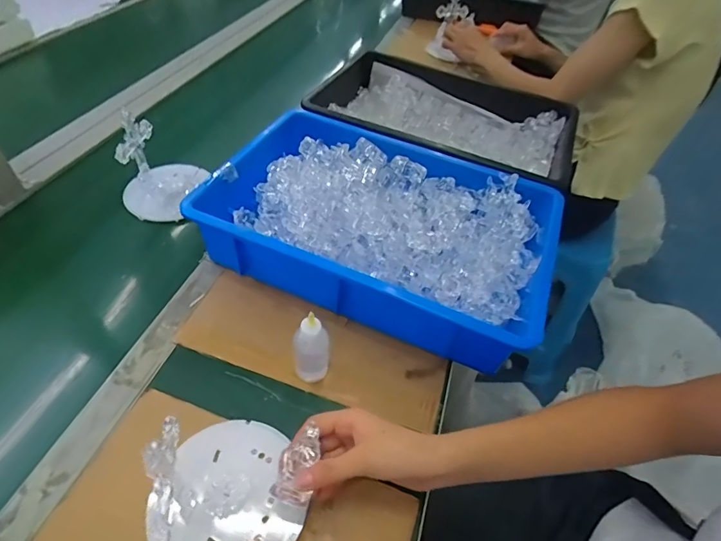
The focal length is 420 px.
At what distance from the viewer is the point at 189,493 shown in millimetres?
360

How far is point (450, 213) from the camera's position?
534 mm

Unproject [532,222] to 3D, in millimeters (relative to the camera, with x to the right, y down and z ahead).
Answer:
(231, -64, 567)

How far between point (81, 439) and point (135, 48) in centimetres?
178.5

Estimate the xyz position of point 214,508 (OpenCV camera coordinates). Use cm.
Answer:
(-12.3, 20.1, 35.8)

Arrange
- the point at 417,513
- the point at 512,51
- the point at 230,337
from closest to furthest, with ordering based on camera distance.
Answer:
the point at 417,513 → the point at 230,337 → the point at 512,51

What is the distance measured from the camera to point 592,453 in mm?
361

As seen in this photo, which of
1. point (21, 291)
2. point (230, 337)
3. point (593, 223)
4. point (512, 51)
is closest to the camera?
point (230, 337)

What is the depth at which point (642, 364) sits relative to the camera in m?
1.227

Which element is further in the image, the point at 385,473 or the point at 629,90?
the point at 629,90

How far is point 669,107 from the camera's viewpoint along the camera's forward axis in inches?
31.98

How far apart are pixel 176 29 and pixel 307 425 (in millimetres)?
1815

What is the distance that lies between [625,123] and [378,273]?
67.3cm

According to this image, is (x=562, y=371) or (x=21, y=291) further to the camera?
(x=562, y=371)

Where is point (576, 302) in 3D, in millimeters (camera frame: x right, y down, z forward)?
(582, 86, 1140)

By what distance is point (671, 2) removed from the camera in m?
0.672

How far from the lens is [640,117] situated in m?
0.824

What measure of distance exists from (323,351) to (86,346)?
0.689 metres

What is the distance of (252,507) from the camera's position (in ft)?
1.190

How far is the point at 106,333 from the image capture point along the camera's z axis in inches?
34.16

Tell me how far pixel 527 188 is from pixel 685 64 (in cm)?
48.1

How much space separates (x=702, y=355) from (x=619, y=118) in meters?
0.805

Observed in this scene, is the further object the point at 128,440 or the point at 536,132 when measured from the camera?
the point at 536,132
